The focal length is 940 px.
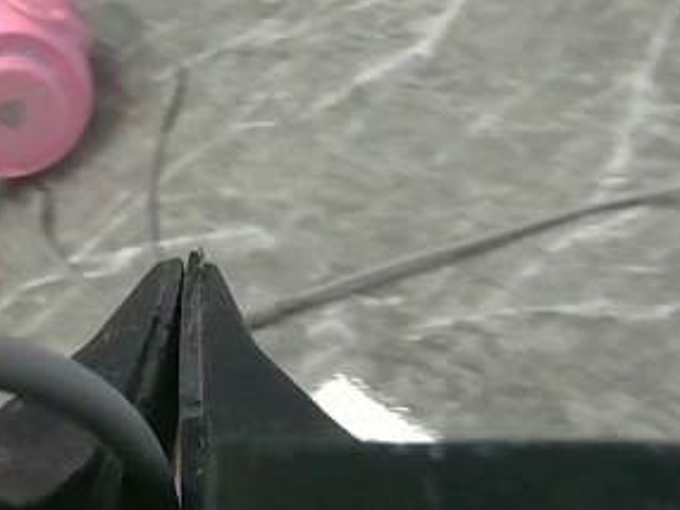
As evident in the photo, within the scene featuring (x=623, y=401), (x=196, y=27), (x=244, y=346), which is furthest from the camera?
(x=196, y=27)

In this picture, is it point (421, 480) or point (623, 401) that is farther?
point (623, 401)

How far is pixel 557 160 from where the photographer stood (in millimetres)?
423

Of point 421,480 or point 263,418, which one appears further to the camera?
point 263,418

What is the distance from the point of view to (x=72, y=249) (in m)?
0.521

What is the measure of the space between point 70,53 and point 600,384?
0.342 m

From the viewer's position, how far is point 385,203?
44.9cm

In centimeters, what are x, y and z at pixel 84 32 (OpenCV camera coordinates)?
(-15.9, -13.9, 56.1)

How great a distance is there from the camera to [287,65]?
1.730 ft

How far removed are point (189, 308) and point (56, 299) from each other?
40.9 cm

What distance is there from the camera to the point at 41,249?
20.96 inches

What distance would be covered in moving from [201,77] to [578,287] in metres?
0.269

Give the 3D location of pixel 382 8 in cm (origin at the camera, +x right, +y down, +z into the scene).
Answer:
(2.3, -13.8, 52.0)

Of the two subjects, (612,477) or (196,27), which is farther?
(196,27)

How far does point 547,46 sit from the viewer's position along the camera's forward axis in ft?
1.503

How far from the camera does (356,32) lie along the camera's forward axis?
1.702ft

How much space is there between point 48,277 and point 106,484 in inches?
18.25

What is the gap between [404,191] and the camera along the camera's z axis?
1.471ft

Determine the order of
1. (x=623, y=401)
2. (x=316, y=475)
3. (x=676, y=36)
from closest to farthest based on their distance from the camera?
1. (x=316, y=475)
2. (x=623, y=401)
3. (x=676, y=36)

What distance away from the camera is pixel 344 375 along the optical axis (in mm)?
410

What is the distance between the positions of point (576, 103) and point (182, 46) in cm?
25.8

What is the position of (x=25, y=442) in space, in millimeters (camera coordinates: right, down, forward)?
(-27, 16, 78)
